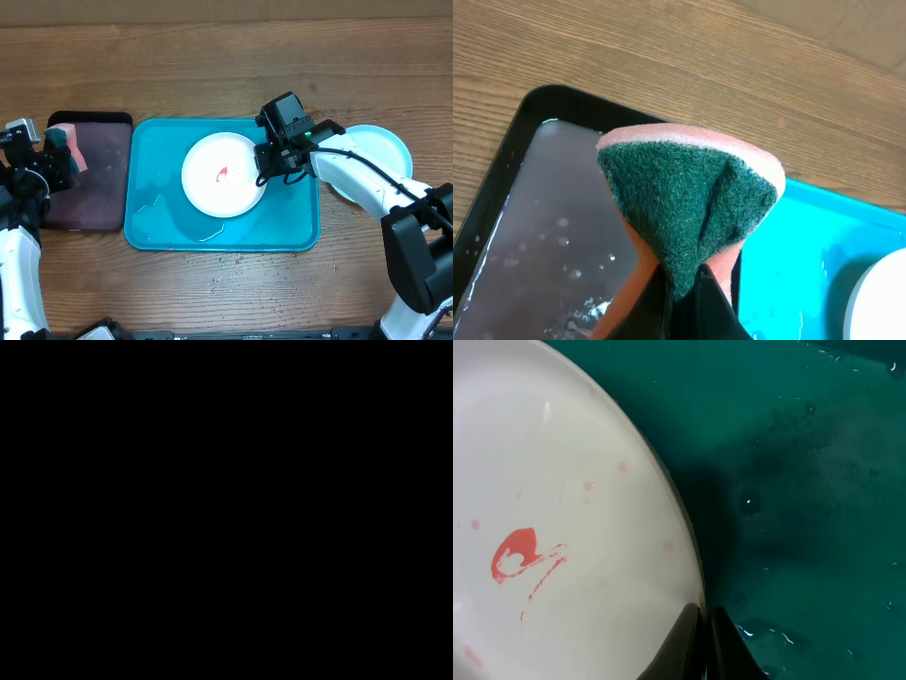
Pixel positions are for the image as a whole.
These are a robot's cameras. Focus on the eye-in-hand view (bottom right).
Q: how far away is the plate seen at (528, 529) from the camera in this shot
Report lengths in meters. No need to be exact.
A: 0.14 meters
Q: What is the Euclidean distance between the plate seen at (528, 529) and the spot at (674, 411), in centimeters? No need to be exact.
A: 8 centimeters
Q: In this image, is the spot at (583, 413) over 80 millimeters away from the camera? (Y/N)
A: Y
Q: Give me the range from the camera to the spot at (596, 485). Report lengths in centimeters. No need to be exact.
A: 13 centimeters
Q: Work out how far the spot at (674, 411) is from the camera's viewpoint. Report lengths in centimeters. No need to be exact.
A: 13 centimeters
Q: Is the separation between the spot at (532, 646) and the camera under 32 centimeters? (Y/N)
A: Y
